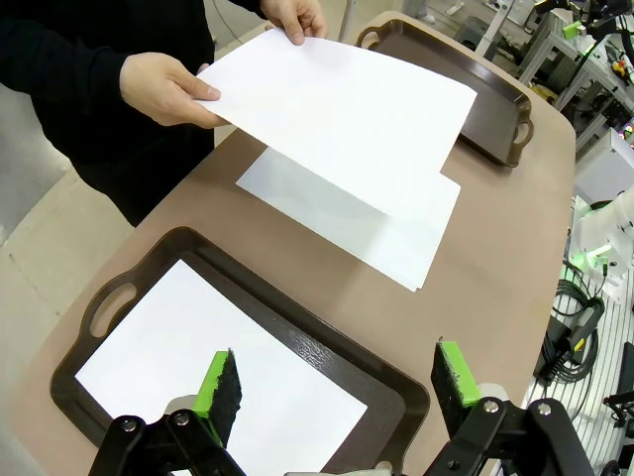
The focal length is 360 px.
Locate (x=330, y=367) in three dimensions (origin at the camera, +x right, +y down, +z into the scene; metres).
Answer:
(0.018, 0.151, 0.412)

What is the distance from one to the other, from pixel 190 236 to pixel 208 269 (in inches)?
1.86

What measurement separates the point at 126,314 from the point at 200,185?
208mm

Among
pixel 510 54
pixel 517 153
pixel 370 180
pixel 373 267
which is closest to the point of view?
pixel 370 180

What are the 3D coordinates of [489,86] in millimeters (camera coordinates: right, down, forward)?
(408, -361, 713)

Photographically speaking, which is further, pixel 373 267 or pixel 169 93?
pixel 373 267

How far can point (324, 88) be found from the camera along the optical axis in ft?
1.24

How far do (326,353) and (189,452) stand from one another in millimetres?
347

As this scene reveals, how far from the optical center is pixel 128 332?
0.39 metres

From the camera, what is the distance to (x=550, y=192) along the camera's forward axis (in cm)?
61.4

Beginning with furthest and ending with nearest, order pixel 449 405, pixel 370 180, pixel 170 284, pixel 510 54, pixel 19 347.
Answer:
pixel 510 54 → pixel 19 347 → pixel 170 284 → pixel 370 180 → pixel 449 405

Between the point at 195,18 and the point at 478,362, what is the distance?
2.244ft

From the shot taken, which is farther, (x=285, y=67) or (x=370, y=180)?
(x=285, y=67)

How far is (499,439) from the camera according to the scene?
85 mm

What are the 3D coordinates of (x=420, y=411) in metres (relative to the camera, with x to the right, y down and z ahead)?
(0.128, 0.205, 0.388)

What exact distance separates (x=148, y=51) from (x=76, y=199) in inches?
50.66

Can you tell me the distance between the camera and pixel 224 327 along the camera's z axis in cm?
41.2

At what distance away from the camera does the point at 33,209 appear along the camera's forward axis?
1338mm

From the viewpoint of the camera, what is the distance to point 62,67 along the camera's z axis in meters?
0.31

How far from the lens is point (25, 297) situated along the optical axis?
117.4 cm

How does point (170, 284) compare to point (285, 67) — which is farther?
point (170, 284)

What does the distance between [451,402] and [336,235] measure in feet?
1.28

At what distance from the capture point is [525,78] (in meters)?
1.71
